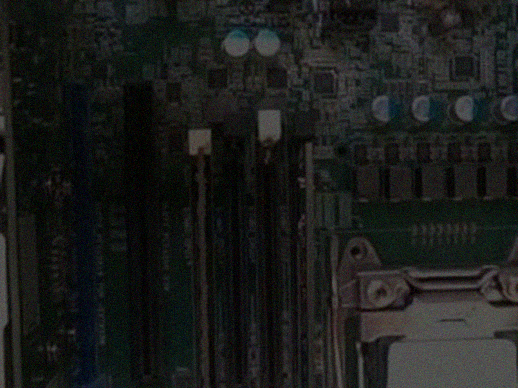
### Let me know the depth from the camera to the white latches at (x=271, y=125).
~207 mm

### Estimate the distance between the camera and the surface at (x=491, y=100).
~232 mm

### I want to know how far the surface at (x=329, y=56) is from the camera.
~228 mm

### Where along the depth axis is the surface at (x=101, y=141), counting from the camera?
~221 mm

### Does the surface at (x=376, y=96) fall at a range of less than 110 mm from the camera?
Nope

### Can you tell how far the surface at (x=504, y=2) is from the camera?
~233 mm

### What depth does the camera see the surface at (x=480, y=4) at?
~233 mm

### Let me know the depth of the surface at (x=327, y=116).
~227 mm

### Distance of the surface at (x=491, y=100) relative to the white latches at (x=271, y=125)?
~76 mm

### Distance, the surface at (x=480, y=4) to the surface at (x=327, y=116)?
~62 mm

